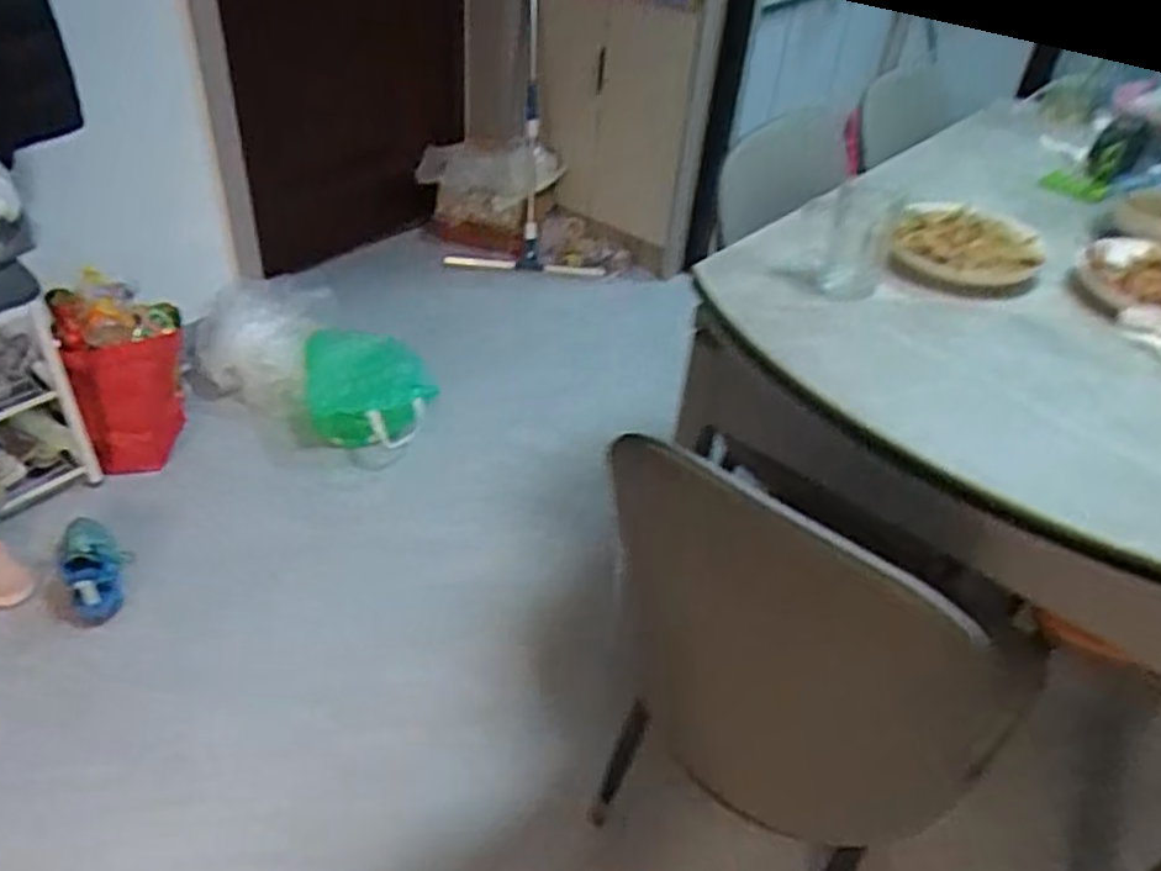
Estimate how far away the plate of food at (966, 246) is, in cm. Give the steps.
Edge pixels: (892, 225), (1041, 269)
Real size ~ 19.7 cm
Size in the image = sqrt((1041 - 892)**2 + (269 - 225)**2) = 155 px
Focal length ~ 870 px
Distance = focal length * real size / size in the image = 870 * 19.7 / 155 = 110.6 cm
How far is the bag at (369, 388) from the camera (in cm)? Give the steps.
Edge pixels: (301, 388), (437, 388)
Real size ~ 29.7 cm
Size in the image = 437 - 301 = 136 px
Distance = focal length * real size / size in the image = 870 * 29.7 / 136 = 190.0 cm
